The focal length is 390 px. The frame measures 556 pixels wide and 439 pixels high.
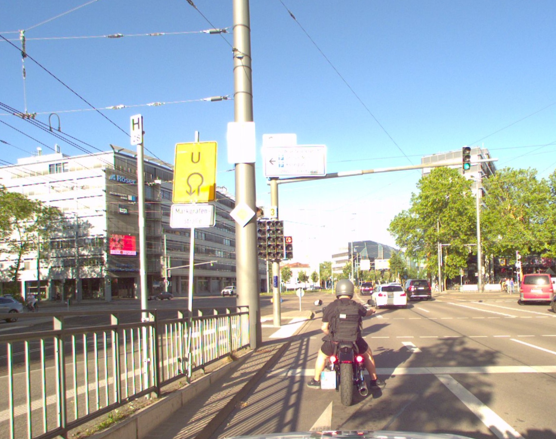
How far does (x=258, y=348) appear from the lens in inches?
334

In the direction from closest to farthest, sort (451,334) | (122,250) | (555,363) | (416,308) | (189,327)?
1. (555,363)
2. (451,334)
3. (189,327)
4. (416,308)
5. (122,250)

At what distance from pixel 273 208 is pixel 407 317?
7640mm

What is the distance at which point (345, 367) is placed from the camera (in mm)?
4500

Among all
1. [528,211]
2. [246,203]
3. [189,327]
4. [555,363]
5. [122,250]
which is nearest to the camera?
[555,363]

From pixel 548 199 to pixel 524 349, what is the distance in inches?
2532

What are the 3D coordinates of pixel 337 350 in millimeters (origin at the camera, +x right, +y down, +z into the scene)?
(753, 1617, 4669)

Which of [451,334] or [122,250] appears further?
[122,250]

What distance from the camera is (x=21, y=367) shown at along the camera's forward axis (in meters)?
2.66

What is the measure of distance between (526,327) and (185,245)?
7684 cm

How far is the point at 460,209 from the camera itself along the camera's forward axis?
56.0 meters

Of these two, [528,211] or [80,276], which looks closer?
[528,211]

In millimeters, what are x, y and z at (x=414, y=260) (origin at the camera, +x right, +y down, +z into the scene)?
(24498, 7062, 66612)

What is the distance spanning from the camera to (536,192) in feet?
183

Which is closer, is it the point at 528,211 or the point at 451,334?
the point at 451,334

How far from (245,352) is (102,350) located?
4888 mm

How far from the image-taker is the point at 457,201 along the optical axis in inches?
2245

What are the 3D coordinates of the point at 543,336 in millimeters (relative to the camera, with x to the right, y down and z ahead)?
(7323, 3104, 9481)

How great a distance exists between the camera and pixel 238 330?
714 cm

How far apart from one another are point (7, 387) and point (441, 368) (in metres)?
6.28

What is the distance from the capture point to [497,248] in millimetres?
58164

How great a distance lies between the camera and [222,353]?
6.83 meters

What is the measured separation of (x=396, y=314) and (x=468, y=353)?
10.4 m
